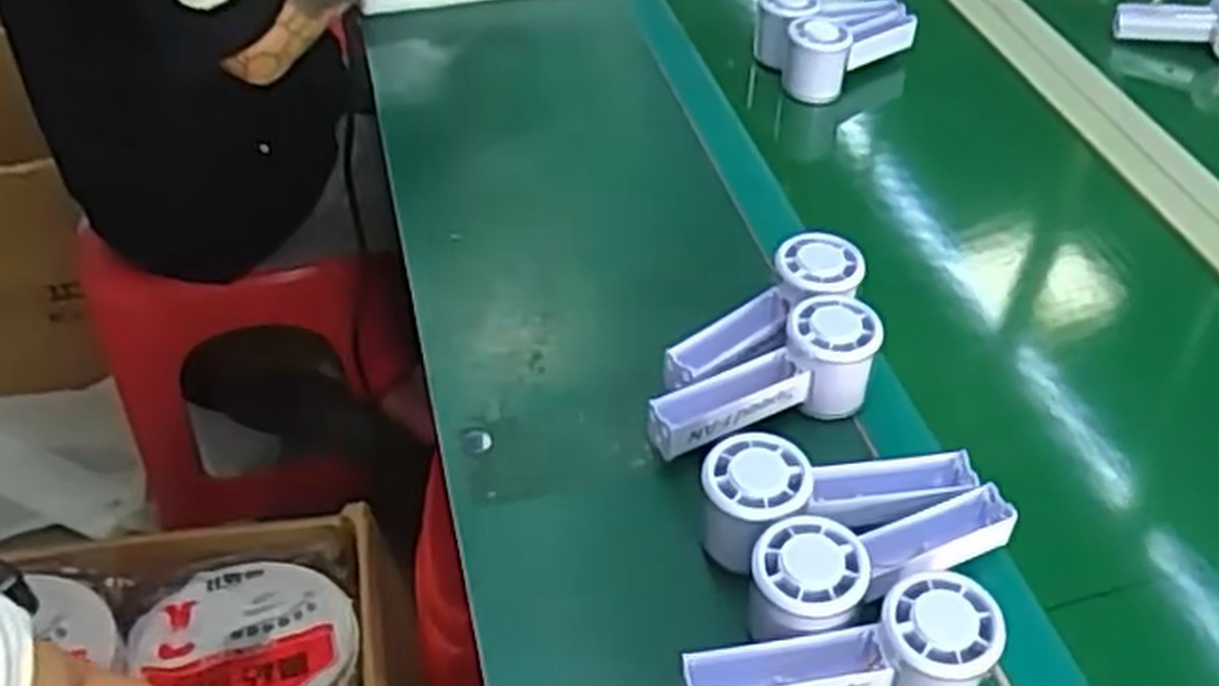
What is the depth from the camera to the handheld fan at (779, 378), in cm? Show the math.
Edge pixels: (648, 403), (883, 345)
Physical size across the line of sight ~ 14.8 cm
Size in the image = sqrt((883 - 648)**2 + (403 - 345)**2) = 242 px
Focal length ~ 1060 px
Distance from the camera = focal length * physical size / size in the image = 1060 * 14.8 / 242 = 64.8 cm
